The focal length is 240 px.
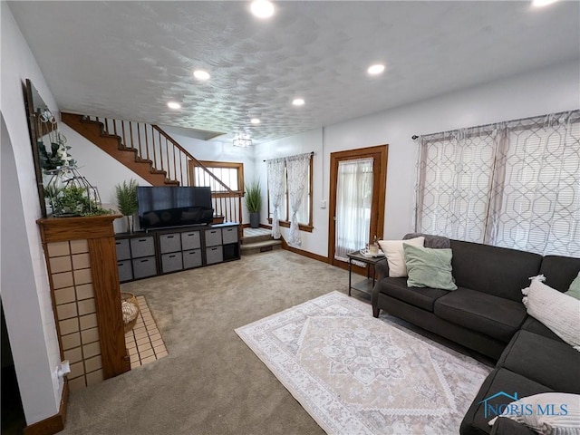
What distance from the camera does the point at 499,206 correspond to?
2.57 meters

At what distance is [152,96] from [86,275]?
7.30 feet

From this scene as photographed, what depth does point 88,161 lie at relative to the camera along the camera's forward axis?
12.3 feet

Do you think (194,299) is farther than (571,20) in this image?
Yes

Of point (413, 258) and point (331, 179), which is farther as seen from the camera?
point (331, 179)

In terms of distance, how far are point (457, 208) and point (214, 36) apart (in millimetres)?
3009

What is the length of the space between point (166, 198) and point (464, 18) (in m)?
4.26

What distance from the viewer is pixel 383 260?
9.27 feet

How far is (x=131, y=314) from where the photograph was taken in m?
2.51

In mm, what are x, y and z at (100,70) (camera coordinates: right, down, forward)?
(-1771, -1374, 2268)

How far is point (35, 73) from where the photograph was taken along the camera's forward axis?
2023 millimetres

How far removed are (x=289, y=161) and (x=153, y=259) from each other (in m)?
3.18

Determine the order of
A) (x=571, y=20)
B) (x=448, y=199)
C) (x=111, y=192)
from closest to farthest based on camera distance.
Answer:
1. (x=571, y=20)
2. (x=448, y=199)
3. (x=111, y=192)

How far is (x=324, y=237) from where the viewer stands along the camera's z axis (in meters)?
4.68

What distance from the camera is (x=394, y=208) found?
352cm

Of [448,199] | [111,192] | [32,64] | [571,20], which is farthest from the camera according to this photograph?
[111,192]

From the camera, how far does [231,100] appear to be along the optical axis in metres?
3.03

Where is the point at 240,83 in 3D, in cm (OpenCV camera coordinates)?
(-52, -140, 255)

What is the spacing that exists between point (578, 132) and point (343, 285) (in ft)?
9.56

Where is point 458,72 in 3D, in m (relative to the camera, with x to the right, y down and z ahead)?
(1.60, -1.39, 2.32)

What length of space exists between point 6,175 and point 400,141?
3.75 m

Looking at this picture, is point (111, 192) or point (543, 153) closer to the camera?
point (543, 153)

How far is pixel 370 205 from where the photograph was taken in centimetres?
385
